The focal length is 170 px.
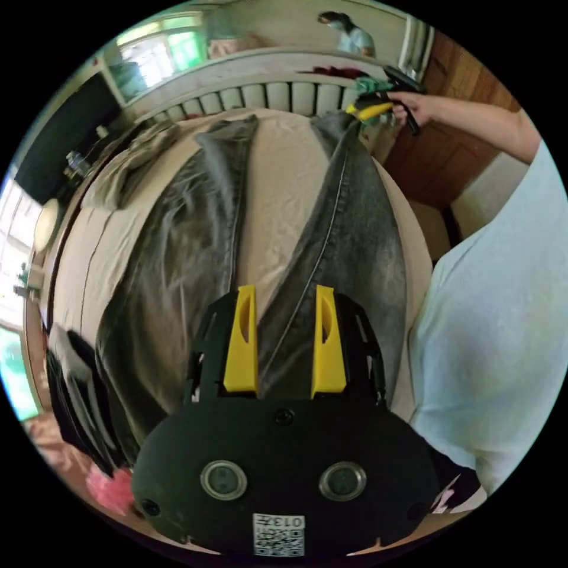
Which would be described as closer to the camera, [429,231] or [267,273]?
[267,273]

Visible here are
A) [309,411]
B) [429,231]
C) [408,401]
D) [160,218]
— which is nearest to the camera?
[309,411]

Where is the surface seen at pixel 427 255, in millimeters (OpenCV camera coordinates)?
(278, -67, 257)

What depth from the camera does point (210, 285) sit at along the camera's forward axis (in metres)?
0.243

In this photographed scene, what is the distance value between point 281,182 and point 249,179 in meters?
0.066

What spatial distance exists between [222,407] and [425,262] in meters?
0.365

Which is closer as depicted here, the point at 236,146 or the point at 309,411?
the point at 309,411

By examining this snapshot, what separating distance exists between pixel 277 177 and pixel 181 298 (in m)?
0.288

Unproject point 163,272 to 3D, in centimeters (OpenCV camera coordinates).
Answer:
(-22.4, -3.0, 25.0)

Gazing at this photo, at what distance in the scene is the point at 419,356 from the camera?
0.698 ft

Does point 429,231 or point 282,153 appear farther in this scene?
point 429,231

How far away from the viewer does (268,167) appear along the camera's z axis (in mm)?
302

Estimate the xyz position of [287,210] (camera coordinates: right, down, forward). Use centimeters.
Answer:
(0.0, -13.7, 27.3)

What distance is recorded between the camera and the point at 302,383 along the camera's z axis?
0.649 ft

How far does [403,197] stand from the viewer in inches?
11.39

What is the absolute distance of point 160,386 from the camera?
0.629 feet

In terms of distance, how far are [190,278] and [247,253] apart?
0.338 feet

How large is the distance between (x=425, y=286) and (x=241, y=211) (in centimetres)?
35.7

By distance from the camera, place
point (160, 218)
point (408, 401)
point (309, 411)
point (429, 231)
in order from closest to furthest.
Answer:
point (309, 411) → point (408, 401) → point (160, 218) → point (429, 231)

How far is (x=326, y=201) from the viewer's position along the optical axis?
0.867 ft

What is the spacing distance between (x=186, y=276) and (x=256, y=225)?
146mm

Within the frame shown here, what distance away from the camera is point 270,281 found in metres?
0.246

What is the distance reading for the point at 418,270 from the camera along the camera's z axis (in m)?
0.248
